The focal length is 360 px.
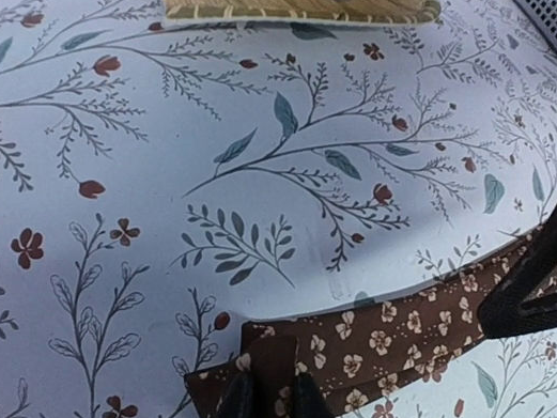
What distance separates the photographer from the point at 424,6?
0.220m

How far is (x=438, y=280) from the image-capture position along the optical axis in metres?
0.177

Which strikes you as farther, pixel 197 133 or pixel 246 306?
pixel 197 133

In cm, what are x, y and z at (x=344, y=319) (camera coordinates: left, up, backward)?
(-2.9, -4.8, -15.4)

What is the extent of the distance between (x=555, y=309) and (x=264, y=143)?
147 mm

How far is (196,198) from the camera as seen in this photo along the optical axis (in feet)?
0.527

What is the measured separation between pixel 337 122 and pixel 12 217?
0.173 m

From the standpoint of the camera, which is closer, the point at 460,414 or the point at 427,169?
the point at 460,414

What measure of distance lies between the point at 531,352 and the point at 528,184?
122mm

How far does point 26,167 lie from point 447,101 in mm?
262

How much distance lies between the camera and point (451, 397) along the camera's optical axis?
0.510 ft

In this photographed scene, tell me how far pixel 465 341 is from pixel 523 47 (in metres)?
0.340

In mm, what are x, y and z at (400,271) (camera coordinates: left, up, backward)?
(-61, -31, -174)

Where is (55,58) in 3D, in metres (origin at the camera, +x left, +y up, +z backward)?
(0.126, 0.085, -0.168)

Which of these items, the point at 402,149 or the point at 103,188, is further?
the point at 402,149

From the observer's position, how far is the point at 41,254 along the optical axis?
0.133 metres

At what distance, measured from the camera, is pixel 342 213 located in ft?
0.580

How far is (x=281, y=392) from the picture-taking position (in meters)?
0.087

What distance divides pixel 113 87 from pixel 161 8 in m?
0.071

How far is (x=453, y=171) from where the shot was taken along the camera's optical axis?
8.20 inches

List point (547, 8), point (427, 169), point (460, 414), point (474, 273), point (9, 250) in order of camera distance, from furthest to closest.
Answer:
point (547, 8) → point (427, 169) → point (474, 273) → point (460, 414) → point (9, 250)

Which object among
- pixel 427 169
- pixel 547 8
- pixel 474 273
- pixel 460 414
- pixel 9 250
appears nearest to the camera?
pixel 9 250

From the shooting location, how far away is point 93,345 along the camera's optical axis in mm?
127
